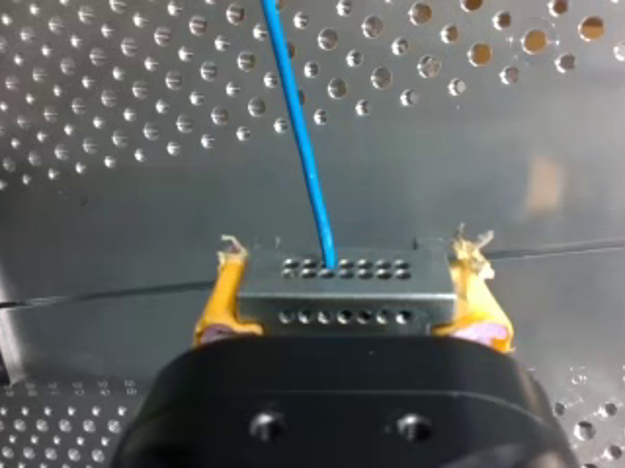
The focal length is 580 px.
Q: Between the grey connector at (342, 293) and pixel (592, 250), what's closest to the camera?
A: The grey connector at (342, 293).
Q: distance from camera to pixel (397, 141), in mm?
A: Approx. 245 mm.
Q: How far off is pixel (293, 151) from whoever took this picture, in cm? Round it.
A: Approx. 26 cm.
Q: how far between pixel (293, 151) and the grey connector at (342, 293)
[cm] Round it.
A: Approx. 16 cm.
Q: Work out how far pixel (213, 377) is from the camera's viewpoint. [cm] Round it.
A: Approx. 8 cm.
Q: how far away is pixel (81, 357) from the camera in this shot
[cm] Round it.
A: Approx. 35 cm.
